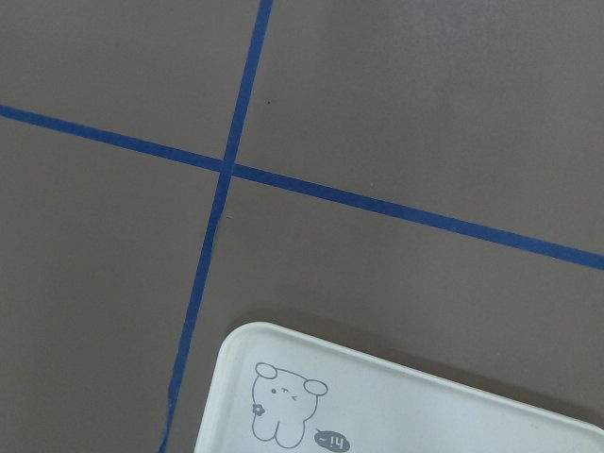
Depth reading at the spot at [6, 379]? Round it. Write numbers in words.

thirty-nine centimetres

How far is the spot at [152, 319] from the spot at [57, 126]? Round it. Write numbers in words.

eighteen centimetres

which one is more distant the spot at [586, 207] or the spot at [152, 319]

the spot at [152, 319]

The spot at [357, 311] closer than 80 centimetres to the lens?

yes

